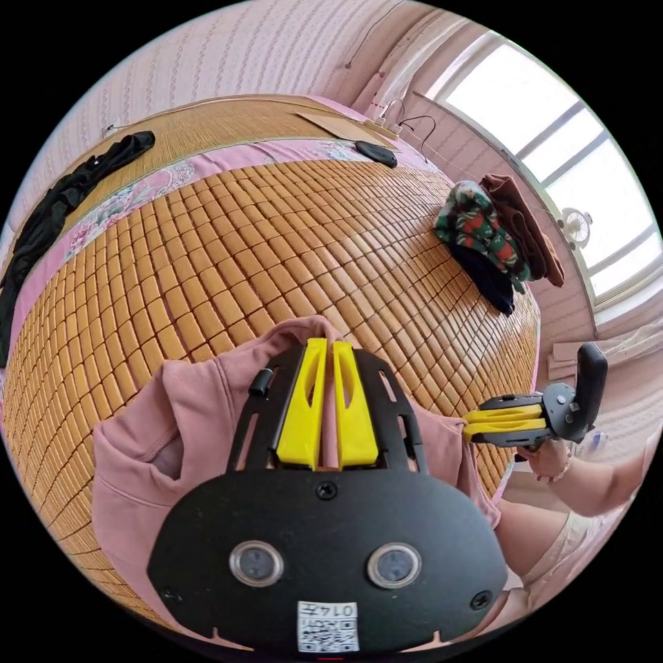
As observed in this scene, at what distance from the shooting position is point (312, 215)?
10.81 inches

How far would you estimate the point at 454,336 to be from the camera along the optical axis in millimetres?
306

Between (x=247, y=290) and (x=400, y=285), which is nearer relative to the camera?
(x=247, y=290)

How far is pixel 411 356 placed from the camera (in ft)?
0.852

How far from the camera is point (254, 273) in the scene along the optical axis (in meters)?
0.213

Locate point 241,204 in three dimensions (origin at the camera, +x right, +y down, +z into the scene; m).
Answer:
(-0.139, -0.205, 0.234)

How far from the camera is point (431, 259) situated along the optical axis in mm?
353

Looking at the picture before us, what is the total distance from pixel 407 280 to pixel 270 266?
0.214 m

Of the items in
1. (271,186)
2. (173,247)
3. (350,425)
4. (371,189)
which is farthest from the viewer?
(371,189)

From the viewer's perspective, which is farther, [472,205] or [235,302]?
[472,205]

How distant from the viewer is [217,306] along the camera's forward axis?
188 millimetres

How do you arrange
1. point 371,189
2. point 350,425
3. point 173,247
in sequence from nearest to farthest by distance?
1. point 350,425
2. point 173,247
3. point 371,189

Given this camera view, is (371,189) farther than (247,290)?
Yes

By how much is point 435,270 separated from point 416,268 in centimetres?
6.2

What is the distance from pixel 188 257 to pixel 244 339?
134 mm

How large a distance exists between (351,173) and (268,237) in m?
0.316

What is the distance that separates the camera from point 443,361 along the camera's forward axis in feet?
0.918

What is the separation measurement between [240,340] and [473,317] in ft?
1.414

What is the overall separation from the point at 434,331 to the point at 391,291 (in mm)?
97

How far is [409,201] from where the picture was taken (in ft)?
1.328

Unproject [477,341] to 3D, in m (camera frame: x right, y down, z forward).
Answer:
(0.296, 0.005, 0.334)

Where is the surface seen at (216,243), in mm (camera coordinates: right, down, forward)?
(-149, -122, 206)

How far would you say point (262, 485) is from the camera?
0.046 m
